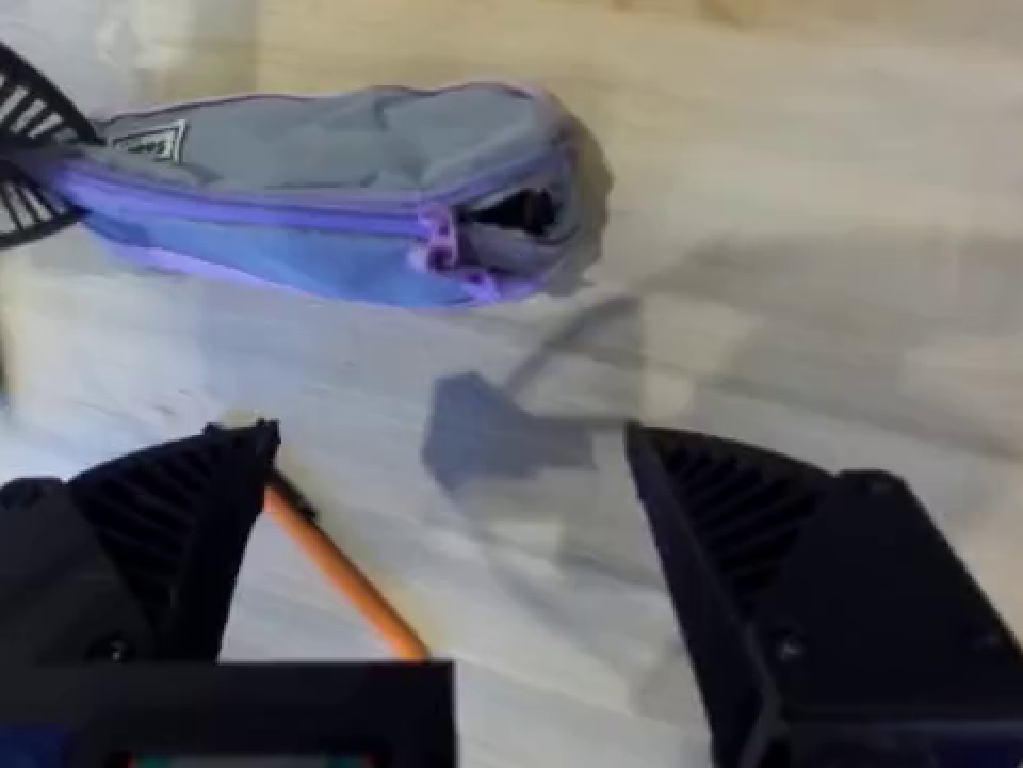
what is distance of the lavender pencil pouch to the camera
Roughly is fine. 25 cm
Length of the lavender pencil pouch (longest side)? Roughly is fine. 17 cm
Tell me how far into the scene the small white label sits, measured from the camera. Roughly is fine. 30 cm
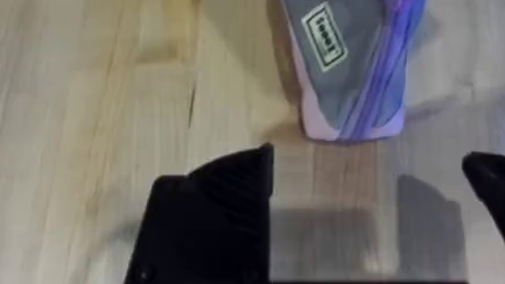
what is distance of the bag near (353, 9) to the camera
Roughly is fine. 25 cm
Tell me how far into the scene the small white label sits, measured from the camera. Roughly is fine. 27 cm
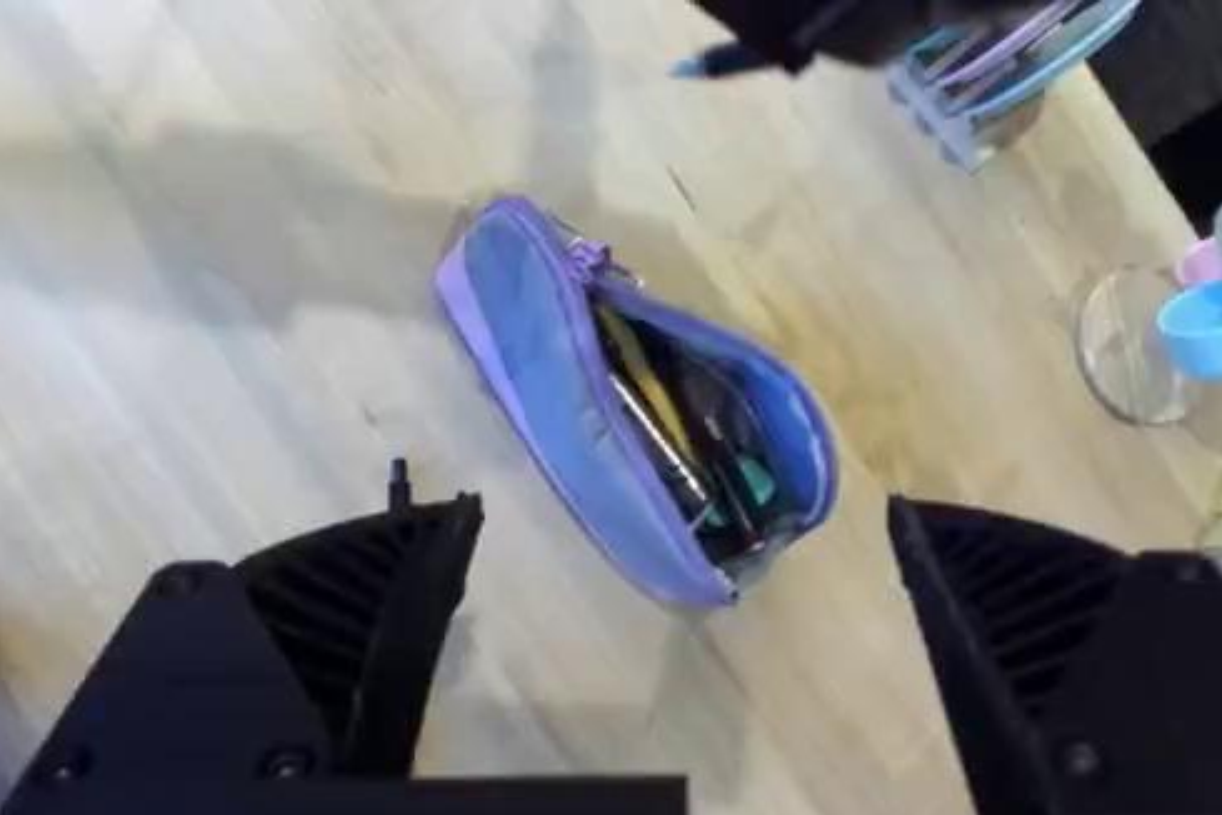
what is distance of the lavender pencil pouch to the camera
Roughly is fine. 40 cm
